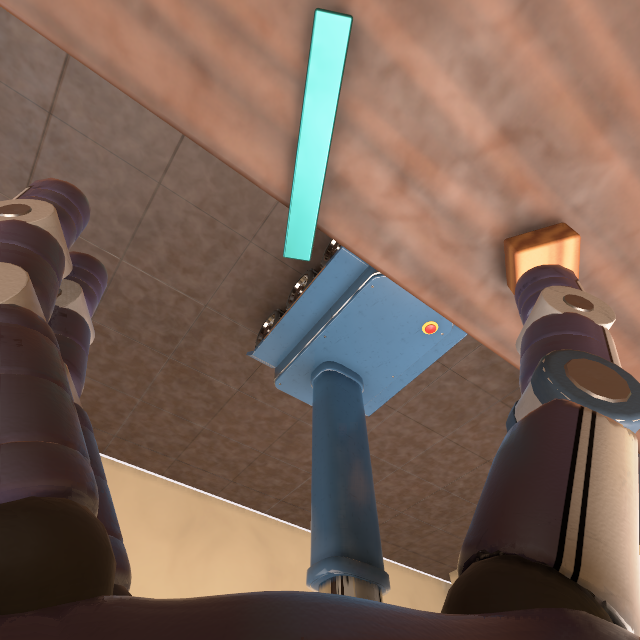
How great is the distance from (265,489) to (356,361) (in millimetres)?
1301

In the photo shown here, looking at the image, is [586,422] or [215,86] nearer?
[586,422]

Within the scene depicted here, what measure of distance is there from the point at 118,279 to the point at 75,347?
1.477 meters

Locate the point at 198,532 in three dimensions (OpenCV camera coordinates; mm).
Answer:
(-633, 1107, 2076)

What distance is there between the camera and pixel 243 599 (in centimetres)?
3.8

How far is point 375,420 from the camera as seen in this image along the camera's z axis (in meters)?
1.855

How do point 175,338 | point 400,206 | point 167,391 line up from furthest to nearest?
1. point 167,391
2. point 175,338
3. point 400,206

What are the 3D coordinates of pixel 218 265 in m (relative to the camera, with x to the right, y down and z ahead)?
(-0.350, -0.188, 1.376)

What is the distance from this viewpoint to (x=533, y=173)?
12.15 inches

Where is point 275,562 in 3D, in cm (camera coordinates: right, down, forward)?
(-24.8, 135.3, 222.4)

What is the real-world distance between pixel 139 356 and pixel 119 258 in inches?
17.70

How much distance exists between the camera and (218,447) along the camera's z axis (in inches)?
78.10

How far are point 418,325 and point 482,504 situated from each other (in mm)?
1159

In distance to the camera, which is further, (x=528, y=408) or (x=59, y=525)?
(x=528, y=408)

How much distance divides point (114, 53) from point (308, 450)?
1919 millimetres

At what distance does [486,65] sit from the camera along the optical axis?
267mm

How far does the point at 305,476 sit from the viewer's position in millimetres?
2129

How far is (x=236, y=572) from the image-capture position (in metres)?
2.061

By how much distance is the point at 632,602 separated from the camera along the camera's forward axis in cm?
4.9

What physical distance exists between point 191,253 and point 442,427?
1.358 m

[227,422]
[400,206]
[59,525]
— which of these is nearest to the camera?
[59,525]

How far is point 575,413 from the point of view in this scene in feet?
0.233

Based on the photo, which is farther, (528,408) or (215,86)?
(215,86)
